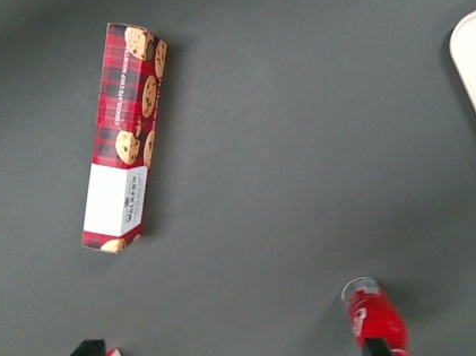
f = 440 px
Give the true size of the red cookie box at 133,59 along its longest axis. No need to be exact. 23 cm.
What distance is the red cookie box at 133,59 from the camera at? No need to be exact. I'd estimate 44 cm.
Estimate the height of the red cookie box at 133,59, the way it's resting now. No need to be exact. Its top is 8 cm up.
